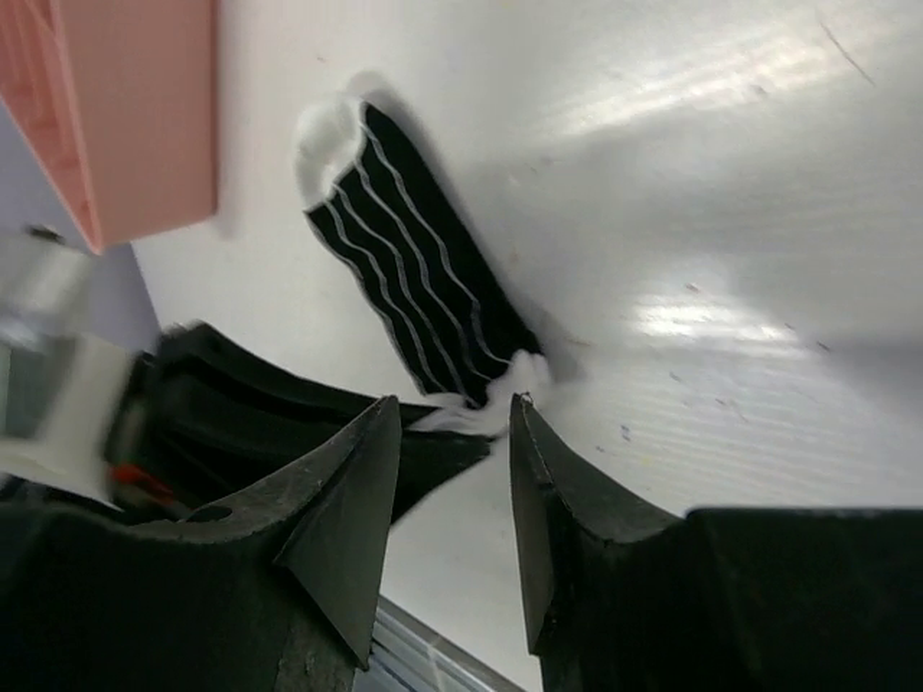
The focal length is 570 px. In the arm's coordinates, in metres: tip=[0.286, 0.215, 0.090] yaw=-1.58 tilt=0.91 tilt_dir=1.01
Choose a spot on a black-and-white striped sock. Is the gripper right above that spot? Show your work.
Black-and-white striped sock: pixel (377, 205)
Going straight down, the gripper lands at: (626, 330)
Error right in the image ~ -0.122 m
Error up in the image ~ 0.027 m
Image right, in the arm's axes = (cos(yaw), sin(yaw)) = (cos(-1.58), sin(-1.58)) = (-0.009, -1.000)
Image up, in the arm's axes = (-sin(yaw), cos(yaw)) = (1.000, -0.009)
Move = error right * image right + error up * image up = -0.122 * (-0.009, -1.000) + 0.027 * (1.000, -0.009) = (0.028, 0.122) m
New position = tip + move = (0.286, 0.215) + (0.028, 0.122) = (0.314, 0.337) m
Length of the move = sqrt(0.028**2 + 0.122**2) = 0.125 m
Lined up (within 0.02 m)? 0.125 >= 0.02, so no
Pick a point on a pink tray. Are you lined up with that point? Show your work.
Pink tray: pixel (107, 80)
Going straight down, the gripper lands at: (626, 330)
Error right in the image ~ -0.294 m
Error up in the image ~ 0.080 m
Image right, in the arm's axes = (cos(yaw), sin(yaw)) = (cos(-1.58), sin(-1.58)) = (-0.009, -1.000)
Image up, in the arm's axes = (-sin(yaw), cos(yaw)) = (1.000, -0.009)
Move = error right * image right + error up * image up = -0.294 * (-0.009, -1.000) + 0.080 * (1.000, -0.009) = (0.083, 0.293) m
New position = tip + move = (0.286, 0.215) + (0.083, 0.293) = (0.369, 0.508) m
Length of the move = sqrt(0.083**2 + 0.293**2) = 0.305 m
Lined up (within 0.02 m)? 0.305 >= 0.02, so no
